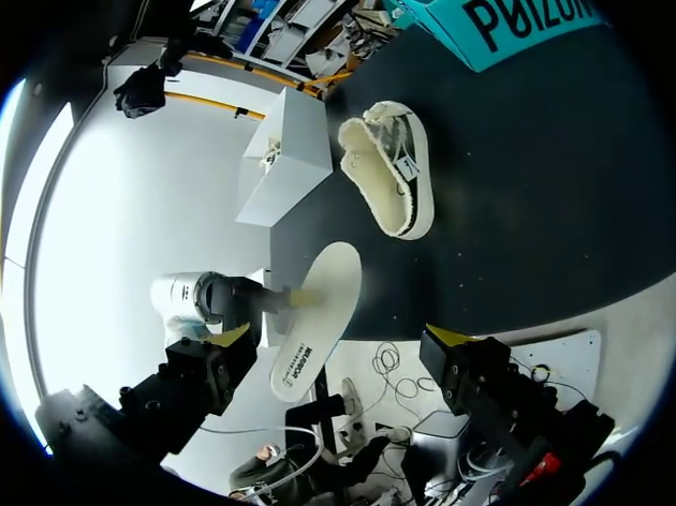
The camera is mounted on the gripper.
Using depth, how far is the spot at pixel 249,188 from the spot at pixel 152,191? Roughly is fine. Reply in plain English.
My estimate is 109 centimeters.
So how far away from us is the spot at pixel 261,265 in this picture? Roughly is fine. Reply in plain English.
Somewhere near 162 centimeters.
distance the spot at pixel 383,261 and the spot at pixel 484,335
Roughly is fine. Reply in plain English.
About 20 centimeters, straight-line.
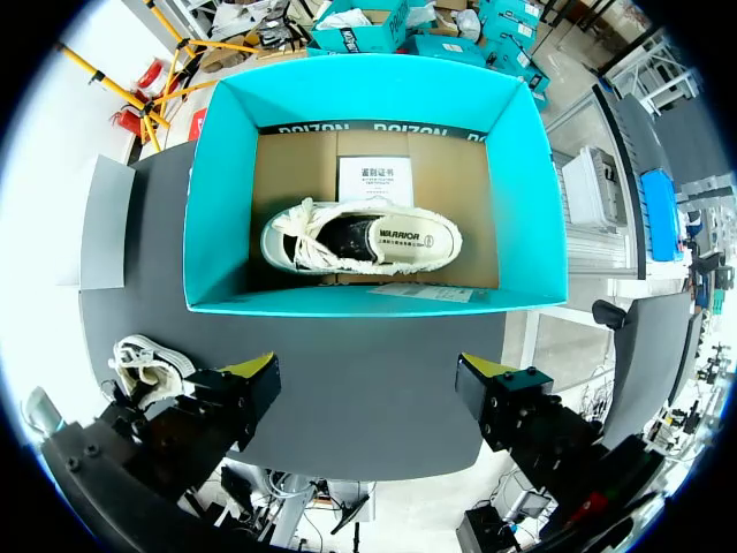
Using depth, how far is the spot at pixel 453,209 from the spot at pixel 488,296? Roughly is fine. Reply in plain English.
My estimate is 15 centimeters.
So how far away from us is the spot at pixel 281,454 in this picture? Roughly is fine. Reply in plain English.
Somewhere near 35 centimeters.
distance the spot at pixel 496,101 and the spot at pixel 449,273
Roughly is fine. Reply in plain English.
About 27 centimeters, straight-line.
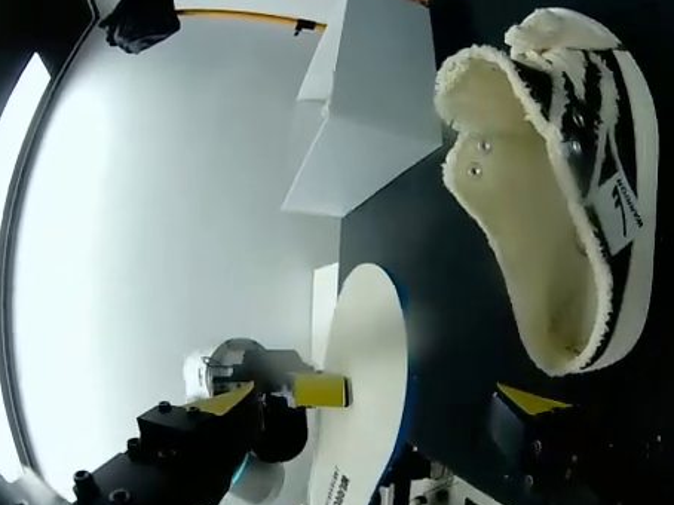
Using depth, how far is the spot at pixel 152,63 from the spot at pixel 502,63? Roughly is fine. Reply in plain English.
My estimate is 209 centimeters.
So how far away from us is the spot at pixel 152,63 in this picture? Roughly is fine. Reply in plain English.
Somewhere near 140 centimeters.
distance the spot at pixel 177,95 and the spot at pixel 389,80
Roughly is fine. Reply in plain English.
About 160 centimeters, straight-line.
